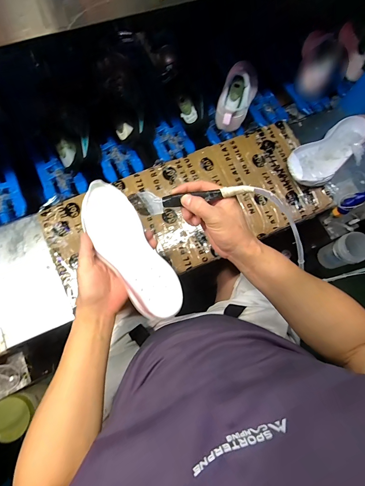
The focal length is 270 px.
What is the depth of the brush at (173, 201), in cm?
39.1
